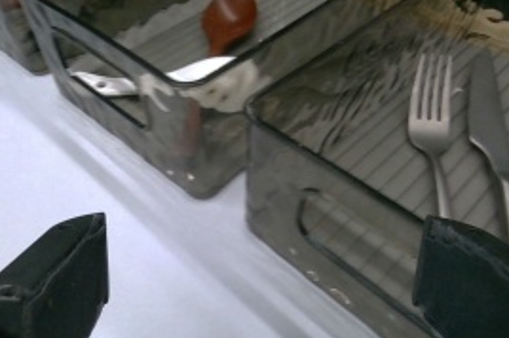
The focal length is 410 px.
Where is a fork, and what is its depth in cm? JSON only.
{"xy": [428, 114], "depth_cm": 25.4}
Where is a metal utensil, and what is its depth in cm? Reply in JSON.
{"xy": [487, 120], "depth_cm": 25.0}
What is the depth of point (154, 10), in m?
0.318
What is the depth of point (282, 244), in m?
0.194
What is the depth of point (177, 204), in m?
0.226
